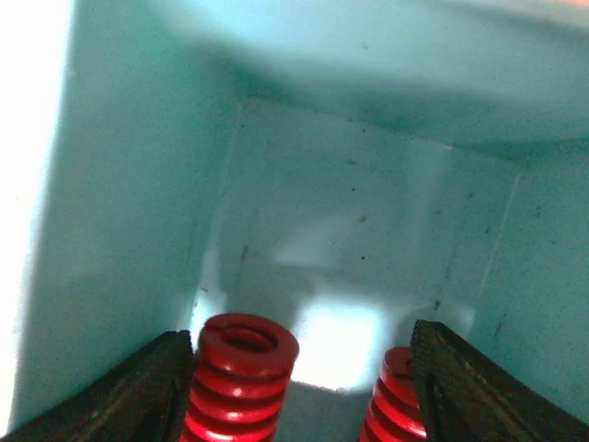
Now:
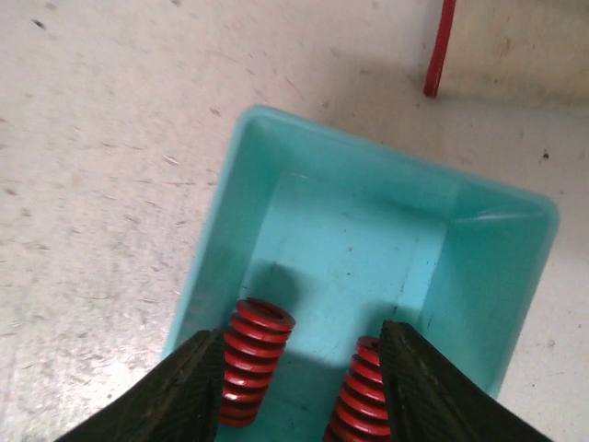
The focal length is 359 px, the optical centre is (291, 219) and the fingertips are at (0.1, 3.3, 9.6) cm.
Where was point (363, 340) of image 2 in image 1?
[392, 360]
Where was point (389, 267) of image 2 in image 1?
[427, 242]
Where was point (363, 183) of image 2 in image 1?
[377, 107]
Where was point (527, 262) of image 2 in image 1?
out of view
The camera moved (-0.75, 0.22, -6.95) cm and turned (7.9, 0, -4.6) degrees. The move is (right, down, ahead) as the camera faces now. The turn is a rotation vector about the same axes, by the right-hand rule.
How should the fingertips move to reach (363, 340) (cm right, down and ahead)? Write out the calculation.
Same point in image 1: (392, 360)
Lens distortion: small
Corrected for the turn = (392, 360) rotated by (-7.9, 0, 4.6) degrees = (384, 429)
Shift in y = 429 - 340 = 89 px
Pixels from centre = 429 - 219 = 210 px
Depth = (focal length · move down - pixels from centre · move ahead) / shift = (359 · 0.22 - 210 · (-6.95)) / 89 = (78.98 - (-1459.5)) / 89 = 1538.48 / 89 = 17.3 cm
Right of the camera = (x - centre x) · depth / focal length = (363 - 291) · 17.3 / 359 = 3.5 cm
Down from the camera = (y - centre y) · depth / focal length = (340 - 219) · 17.3 / 359 = 5.8 cm
From the fingertips = (right, down, depth) - fingertips = (3.5, 5.8, 17.3) - (0.1, 3.3, 9.6) = (3.4, 2.5, 7.7) cm
Would closing now pinch that exact spot? no
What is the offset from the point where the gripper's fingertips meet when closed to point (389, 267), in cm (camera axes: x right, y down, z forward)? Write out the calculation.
Same point in image 1: (427, 242)
Lens distortion: small
Corrected for the turn = (427, 242) rotated by (-7.9, 0, 4.6) degrees = (425, 304)
Shift in y = 304 - 267 = 37 px
Pixels from centre = 304 - 219 = 85 px
Depth = (focal length · move down - pixels from centre · move ahead) / shift = (359 · 0.22 - 85 · (-6.95)) / 37 = (78.98 - (-590.75)) / 37 = 669.73 / 37 = 18.1 cm
Right of the camera = (x - centre x) · depth / focal length = (389 - 291) · 18.1 / 359 = 4.9 cm
Down from the camera = (y - centre y) · depth / focal length = (267 - 219) · 18.1 / 359 = 2.4 cm
From the fingertips = (right, down, depth) - fingertips = (4.9, 2.4, 18.1) - (0.1, 3.3, 9.6) = (4.8, -0.9, 8.5) cm
Would closing now pinch that exact spot? no
